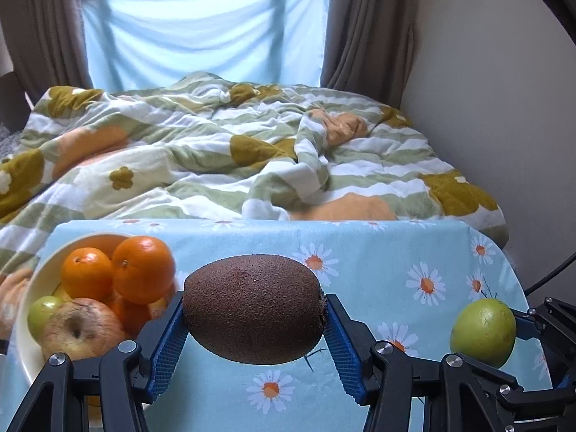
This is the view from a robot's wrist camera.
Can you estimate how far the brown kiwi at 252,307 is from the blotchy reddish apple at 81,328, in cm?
14.3
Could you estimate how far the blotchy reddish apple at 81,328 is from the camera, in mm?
144
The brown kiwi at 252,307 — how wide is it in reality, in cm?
6.0
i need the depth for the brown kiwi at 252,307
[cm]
9.3
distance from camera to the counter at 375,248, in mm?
288
